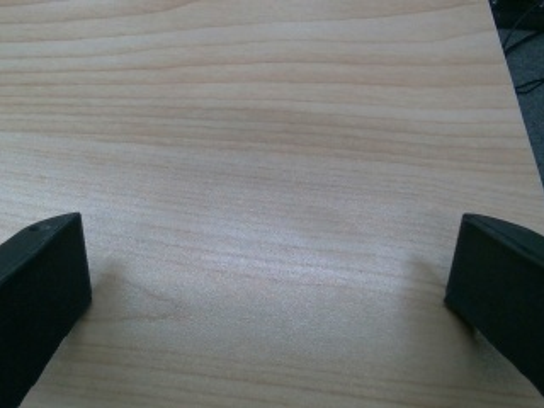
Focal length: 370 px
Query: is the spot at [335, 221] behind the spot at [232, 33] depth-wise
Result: No
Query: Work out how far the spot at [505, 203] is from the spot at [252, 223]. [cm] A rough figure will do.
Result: 8
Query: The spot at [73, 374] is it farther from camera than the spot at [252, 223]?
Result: No
